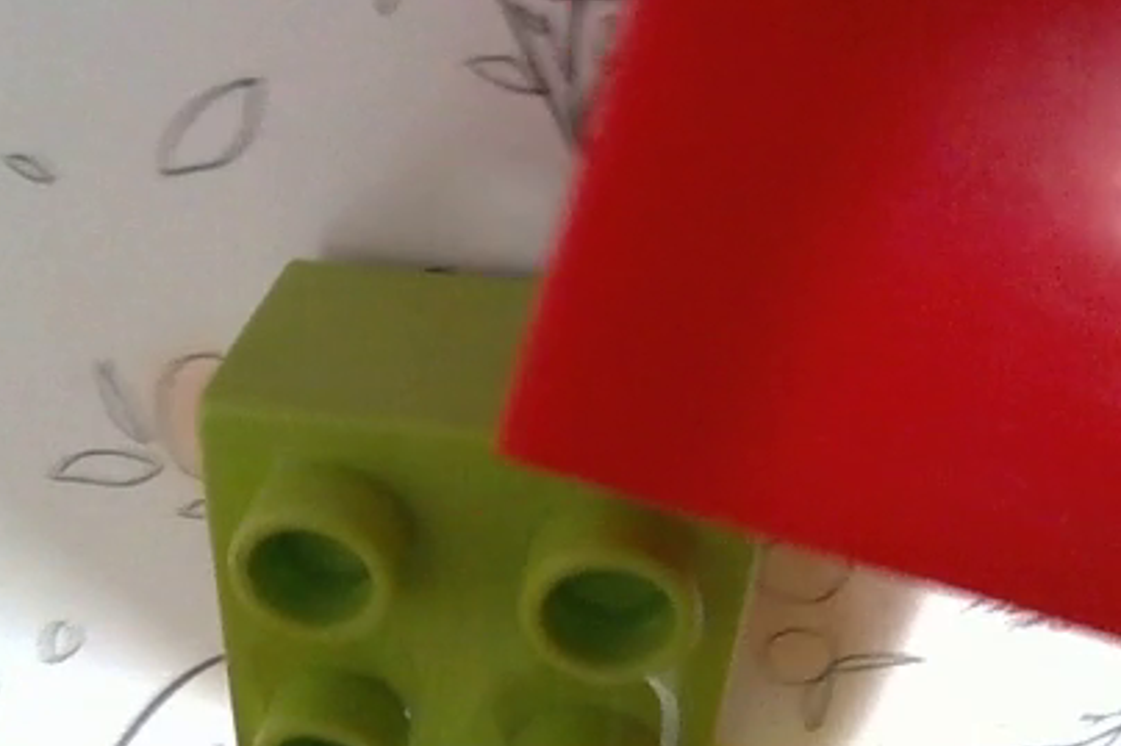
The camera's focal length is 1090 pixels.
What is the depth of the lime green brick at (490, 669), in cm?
7.1
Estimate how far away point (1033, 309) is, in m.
0.04
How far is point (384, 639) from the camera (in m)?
0.07
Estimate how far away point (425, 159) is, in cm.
7.1
